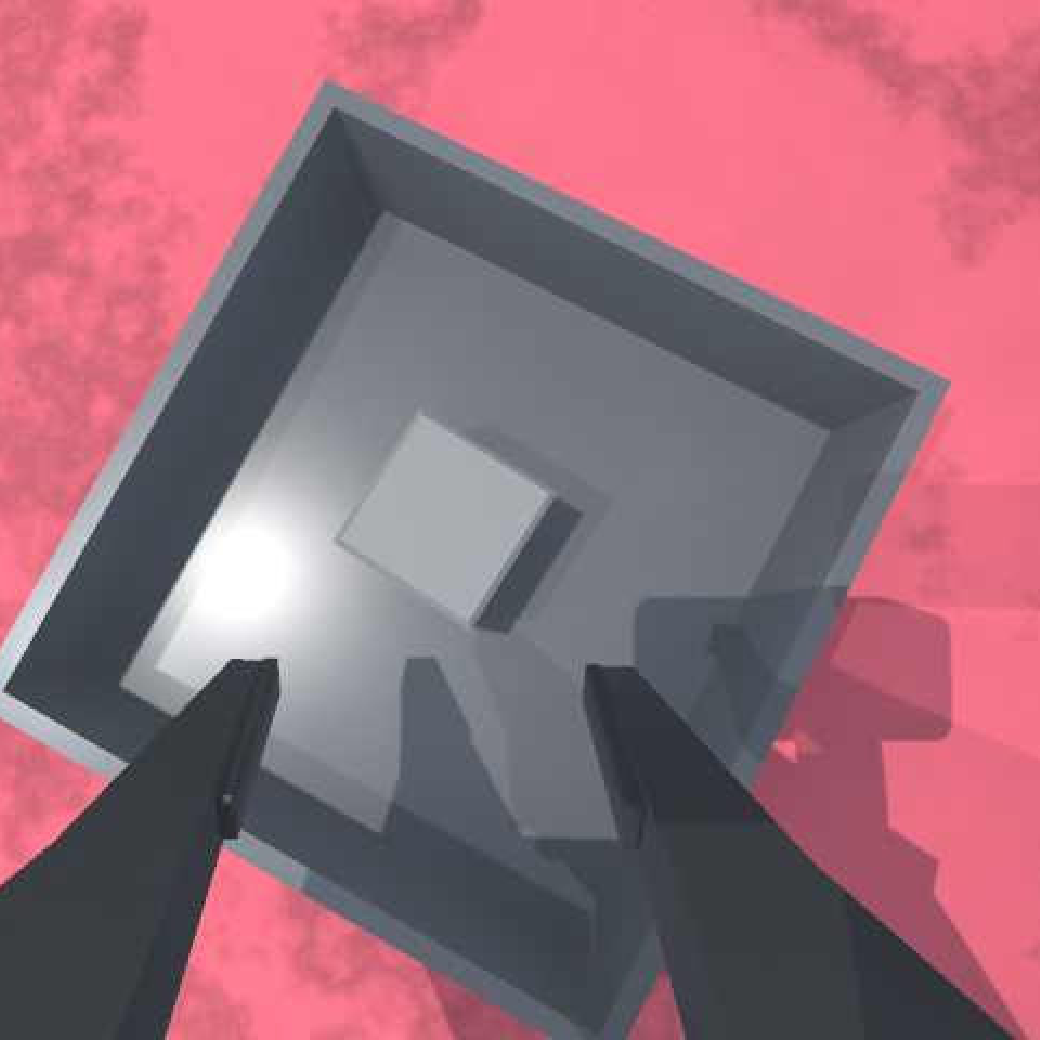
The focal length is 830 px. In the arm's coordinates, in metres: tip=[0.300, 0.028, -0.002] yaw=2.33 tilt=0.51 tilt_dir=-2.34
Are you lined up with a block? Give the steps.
Block: pixel (445, 518)
Spot straight below the gripper: (437, 650)
Error right in the picture ≈ 0.001 m
Error up in the picture ≈ 0.026 m
Picture right, in the arm's axes = (cos(yaw), sin(yaw)) = (cos(2.33), sin(2.33)) = (-0.688, 0.725)
Picture up, in the arm's axes = (-sin(yaw), cos(yaw)) = (-0.725, -0.688)
Move = error right * picture right + error up * picture up = 0.001 * (-0.688, 0.725) + 0.026 * (-0.725, -0.688) = (-0.020, -0.017) m
New position = tip + move = (0.300, 0.028) + (-0.020, -0.017) = (0.280, 0.011) m
Distance to move = sqrt((-0.020)^2 + (-0.017)^2) = 0.026 m
Lined up (within 0.02 m)? 0.026 >= 0.02, so no
